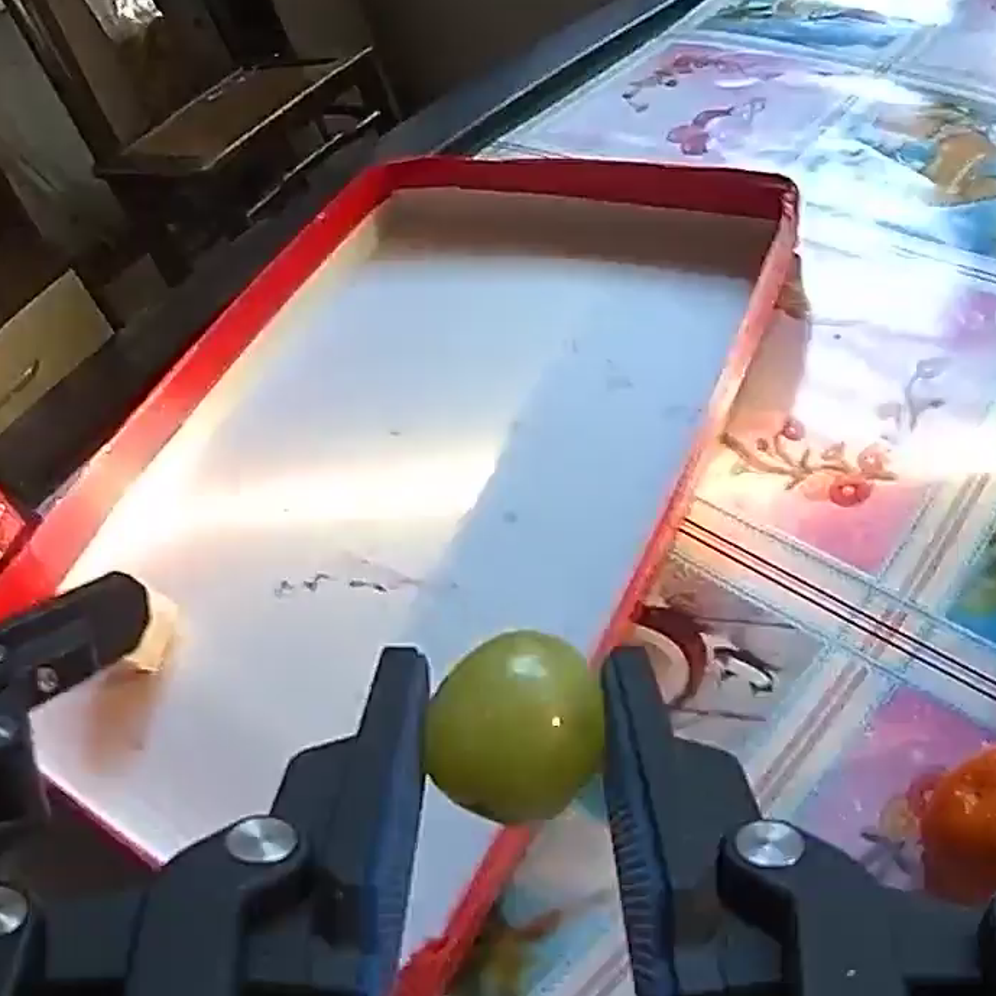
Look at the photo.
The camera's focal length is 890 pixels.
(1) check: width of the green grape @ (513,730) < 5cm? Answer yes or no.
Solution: yes
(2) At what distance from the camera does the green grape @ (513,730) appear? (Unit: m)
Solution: 0.103
